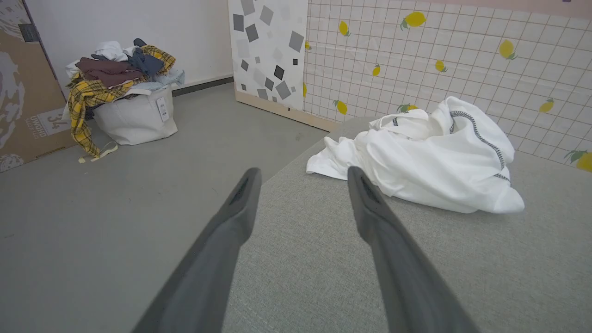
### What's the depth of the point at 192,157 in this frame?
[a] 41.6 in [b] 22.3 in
[a] 41.6 in

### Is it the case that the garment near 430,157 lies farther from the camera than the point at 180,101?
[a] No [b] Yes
[a] No

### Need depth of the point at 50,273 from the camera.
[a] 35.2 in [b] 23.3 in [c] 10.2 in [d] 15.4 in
[b] 23.3 in

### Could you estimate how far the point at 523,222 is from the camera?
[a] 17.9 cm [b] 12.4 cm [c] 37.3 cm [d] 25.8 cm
[d] 25.8 cm

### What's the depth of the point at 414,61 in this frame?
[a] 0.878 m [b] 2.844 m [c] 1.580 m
[a] 0.878 m

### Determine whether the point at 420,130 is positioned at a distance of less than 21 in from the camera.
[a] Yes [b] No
[a] Yes

